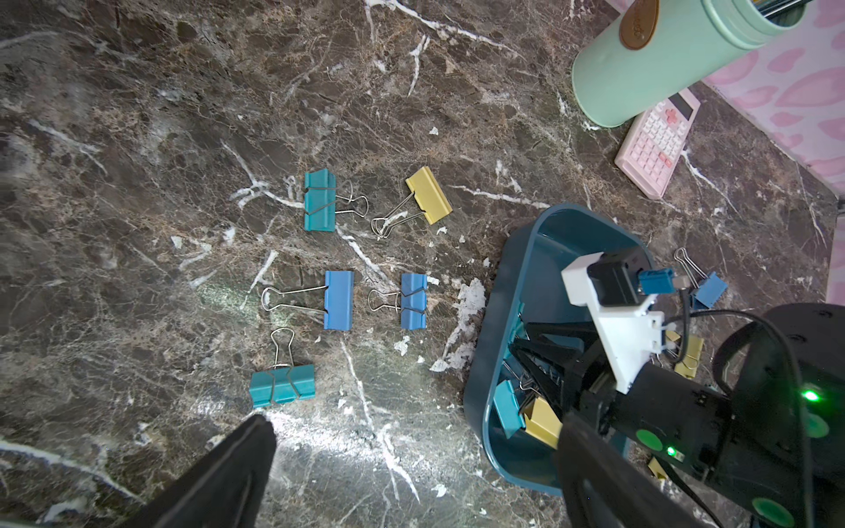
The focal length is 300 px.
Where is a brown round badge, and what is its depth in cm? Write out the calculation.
Pixel: (638, 24)
Edges: (622, 19), (655, 27)
Span in pixels = √((655 − 622)² + (27 − 19)²) = 34 px
Actual span ≈ 3.5 cm
Distance = focal length × actual span / span in pixels = 300 × 3.5 / 34 = 30.9 cm
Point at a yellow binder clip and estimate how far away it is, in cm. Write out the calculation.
Pixel: (432, 202)
Edges: (372, 231), (440, 187)
Span in pixels = √((440 − 372)² + (231 − 187)²) = 81 px
Actual span ≈ 7.9 cm
Distance = focal length × actual span / span in pixels = 300 × 7.9 / 81 = 29.3 cm
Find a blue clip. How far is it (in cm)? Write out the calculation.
Pixel: (336, 312)
Edges: (261, 297), (351, 301)
Span in pixels = √((351 − 261)² + (301 − 297)²) = 90 px
Actual span ≈ 8.1 cm
Distance = focal length × actual span / span in pixels = 300 × 8.1 / 90 = 27.0 cm
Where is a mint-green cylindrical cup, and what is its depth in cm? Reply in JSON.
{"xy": [705, 31], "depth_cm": 26.0}
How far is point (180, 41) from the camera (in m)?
0.259
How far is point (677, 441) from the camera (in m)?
0.195
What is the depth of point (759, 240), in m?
0.469
